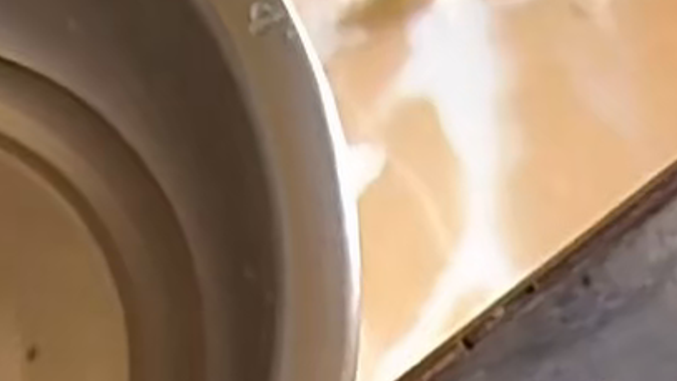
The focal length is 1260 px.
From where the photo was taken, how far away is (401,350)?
32.7 cm

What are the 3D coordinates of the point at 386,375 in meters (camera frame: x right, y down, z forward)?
(0.013, 0.047, 0.325)

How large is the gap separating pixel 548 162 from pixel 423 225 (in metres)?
0.038

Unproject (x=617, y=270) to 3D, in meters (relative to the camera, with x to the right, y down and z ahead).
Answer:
(0.162, 0.047, 0.721)

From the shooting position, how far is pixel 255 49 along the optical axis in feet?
0.879

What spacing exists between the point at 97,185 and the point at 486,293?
105 mm

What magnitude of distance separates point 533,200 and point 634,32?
58 mm

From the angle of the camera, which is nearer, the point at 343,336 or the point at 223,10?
the point at 343,336

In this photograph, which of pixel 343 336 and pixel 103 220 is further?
pixel 103 220

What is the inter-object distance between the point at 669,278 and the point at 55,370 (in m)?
0.456

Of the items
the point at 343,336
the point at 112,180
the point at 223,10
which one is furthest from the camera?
the point at 112,180

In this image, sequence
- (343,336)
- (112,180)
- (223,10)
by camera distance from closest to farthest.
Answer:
(343,336) → (223,10) → (112,180)

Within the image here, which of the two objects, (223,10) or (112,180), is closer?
(223,10)

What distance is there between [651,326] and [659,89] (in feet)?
1.262

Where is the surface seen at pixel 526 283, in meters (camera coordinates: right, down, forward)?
(0.050, 0.025, 0.334)

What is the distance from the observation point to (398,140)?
0.348m

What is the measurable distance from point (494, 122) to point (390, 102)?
0.031 meters

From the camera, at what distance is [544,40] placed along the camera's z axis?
35.1 cm

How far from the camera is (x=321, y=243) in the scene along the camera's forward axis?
250mm

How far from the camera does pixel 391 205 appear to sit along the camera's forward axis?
0.342 metres

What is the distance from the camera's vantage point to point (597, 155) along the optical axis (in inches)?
13.29

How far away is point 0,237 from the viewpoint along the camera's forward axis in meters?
0.344

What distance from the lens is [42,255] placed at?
34.1 centimetres
